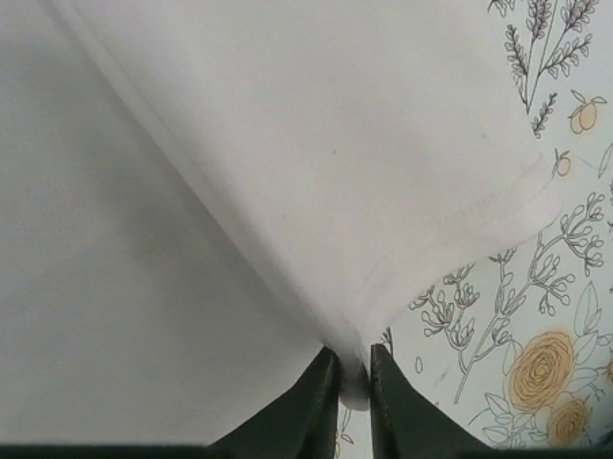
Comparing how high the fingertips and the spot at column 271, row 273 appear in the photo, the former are lower.
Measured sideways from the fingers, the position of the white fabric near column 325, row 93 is 0.008 m to the left.
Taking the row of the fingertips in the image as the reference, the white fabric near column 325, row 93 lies above it.
